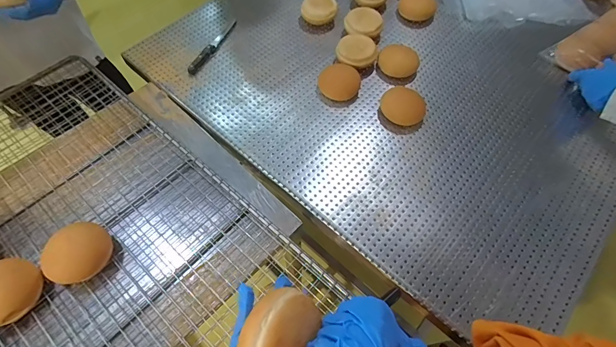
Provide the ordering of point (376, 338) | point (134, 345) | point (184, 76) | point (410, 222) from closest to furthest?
1. point (376, 338)
2. point (134, 345)
3. point (410, 222)
4. point (184, 76)

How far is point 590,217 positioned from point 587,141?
17.0 cm

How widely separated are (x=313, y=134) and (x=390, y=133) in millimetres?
168

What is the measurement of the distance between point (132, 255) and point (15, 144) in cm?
37.7

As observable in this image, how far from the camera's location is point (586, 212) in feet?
2.481

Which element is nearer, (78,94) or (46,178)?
(46,178)

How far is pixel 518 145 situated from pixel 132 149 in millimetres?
819

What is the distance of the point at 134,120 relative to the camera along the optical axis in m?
0.732

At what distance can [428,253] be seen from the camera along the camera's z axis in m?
0.594

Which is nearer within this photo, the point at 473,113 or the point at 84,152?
the point at 84,152

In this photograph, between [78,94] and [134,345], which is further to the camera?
[78,94]

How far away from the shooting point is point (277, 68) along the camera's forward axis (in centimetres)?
84.7

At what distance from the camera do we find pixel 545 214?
2.478 feet

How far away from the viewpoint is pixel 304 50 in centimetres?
88.6

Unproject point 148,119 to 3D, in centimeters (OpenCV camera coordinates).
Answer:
(-34.4, -11.6, 72.8)

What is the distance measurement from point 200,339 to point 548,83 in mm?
968

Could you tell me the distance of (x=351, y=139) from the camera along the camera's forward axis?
2.416 feet

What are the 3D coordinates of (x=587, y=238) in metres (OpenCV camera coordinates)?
(0.628, 0.145, 0.759)

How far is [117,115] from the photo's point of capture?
740mm

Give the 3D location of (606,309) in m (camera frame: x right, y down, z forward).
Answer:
(1.253, 0.570, 1.416)

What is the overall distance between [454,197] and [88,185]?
0.711m

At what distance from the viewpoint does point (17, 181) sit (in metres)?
0.651

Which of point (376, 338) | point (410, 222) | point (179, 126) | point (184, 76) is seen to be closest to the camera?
point (376, 338)
